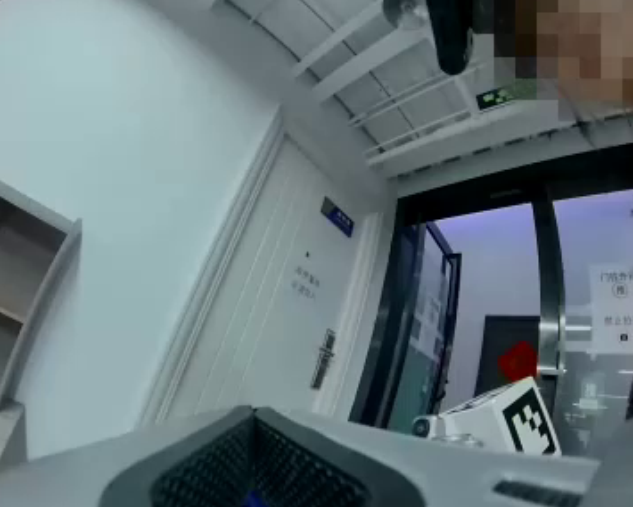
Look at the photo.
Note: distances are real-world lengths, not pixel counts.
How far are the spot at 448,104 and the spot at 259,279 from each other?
5.5 feet
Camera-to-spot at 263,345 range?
3.9 feet
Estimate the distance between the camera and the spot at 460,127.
5.3 feet
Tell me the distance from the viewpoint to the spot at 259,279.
4.0 feet
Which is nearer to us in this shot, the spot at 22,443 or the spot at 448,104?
the spot at 22,443
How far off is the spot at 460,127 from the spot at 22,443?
8.4 feet
